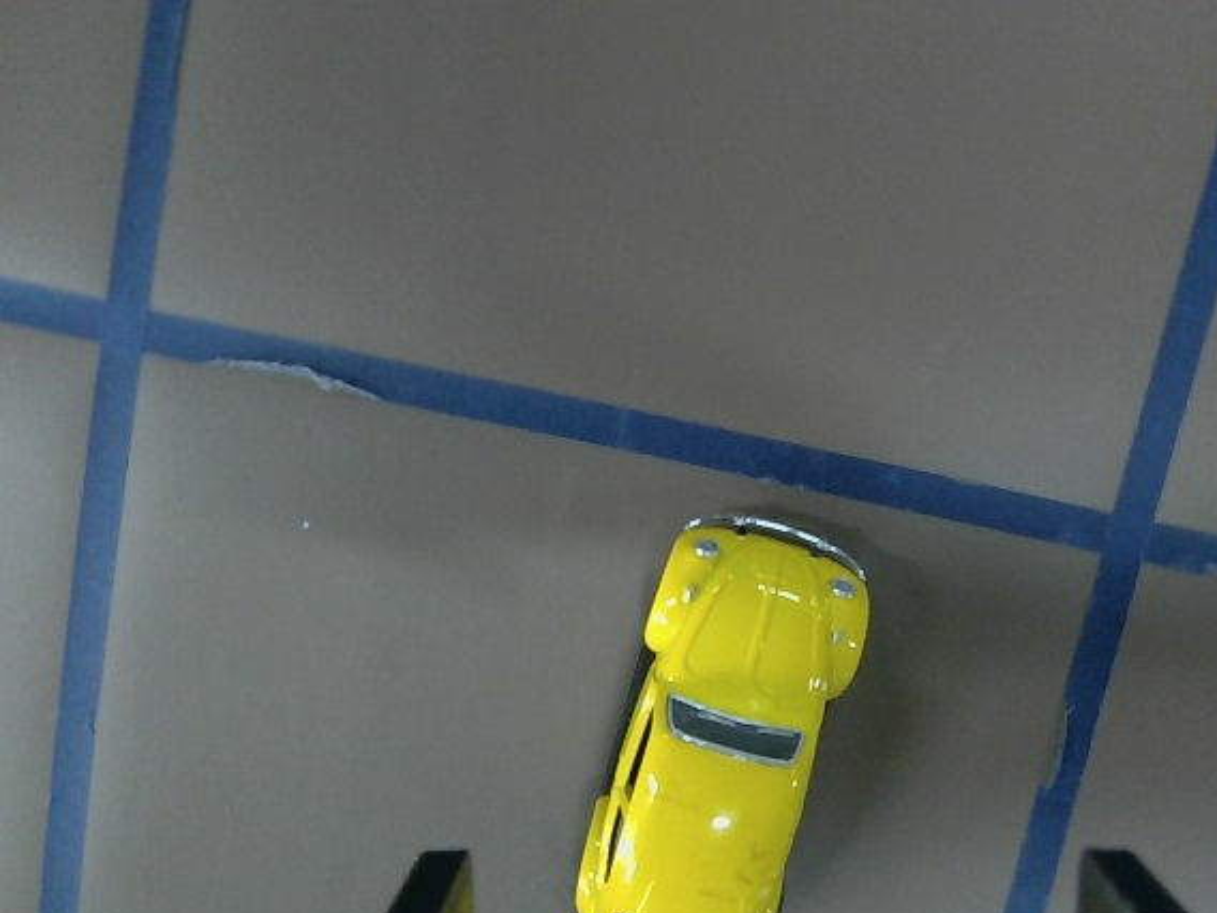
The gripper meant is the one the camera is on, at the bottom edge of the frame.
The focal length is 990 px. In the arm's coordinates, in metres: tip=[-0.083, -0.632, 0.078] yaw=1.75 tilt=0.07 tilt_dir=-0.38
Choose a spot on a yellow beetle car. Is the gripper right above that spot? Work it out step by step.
Yellow beetle car: pixel (755, 633)
Where the gripper would land: (758, 756)
Offset right in the picture ≈ -0.001 m
Offset up in the picture ≈ 0.025 m
Picture right, in the arm's axes = (cos(yaw), sin(yaw)) = (cos(1.75), sin(1.75)) = (-0.178, 0.984)
Picture up, in the arm's axes = (-sin(yaw), cos(yaw)) = (-0.984, -0.178)
Move = offset right × picture right + offset up × picture up = -0.001 × (-0.178, 0.984) + 0.025 × (-0.984, -0.178) = (-0.024, -0.005) m
Target = tip + move = (-0.083, -0.632) + (-0.024, -0.005) = (-0.107, -0.637) m
Distance to move = √((-0.024)² + (-0.005)²) = 0.025 m
Lined up (within 0.02 m)? 0.025 ≥ 0.02, so no
